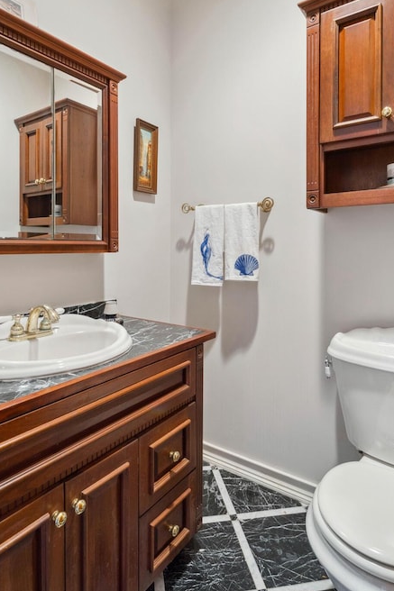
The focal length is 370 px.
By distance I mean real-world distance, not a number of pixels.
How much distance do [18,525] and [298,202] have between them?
58.5 inches

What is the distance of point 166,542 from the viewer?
128 centimetres

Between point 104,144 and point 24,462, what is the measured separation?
48.2 inches

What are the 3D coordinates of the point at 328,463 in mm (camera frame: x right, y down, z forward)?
(576, 730, 1717)

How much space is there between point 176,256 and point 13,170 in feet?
3.32

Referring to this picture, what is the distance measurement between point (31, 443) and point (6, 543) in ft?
0.64

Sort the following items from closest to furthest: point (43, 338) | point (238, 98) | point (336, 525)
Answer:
point (336, 525), point (43, 338), point (238, 98)

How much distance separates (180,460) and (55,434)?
582 millimetres

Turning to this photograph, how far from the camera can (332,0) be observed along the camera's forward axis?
1242 millimetres

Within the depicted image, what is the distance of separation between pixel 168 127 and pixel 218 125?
32 cm

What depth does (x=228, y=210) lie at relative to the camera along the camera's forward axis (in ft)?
5.83

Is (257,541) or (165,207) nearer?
(257,541)

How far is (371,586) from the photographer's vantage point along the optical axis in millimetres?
938

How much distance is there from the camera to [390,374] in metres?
1.28

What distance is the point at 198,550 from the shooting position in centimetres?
150

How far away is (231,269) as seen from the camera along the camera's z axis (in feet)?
5.81

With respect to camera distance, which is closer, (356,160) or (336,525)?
(336,525)

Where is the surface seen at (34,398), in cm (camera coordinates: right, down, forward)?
(-35, 22, 80)

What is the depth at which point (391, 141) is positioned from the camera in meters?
1.27

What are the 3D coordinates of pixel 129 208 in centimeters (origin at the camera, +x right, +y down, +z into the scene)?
(-34, -44, 179)

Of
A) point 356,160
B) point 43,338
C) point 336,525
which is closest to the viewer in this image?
point 336,525

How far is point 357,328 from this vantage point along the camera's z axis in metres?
1.54

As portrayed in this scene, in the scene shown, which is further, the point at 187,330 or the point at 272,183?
the point at 272,183
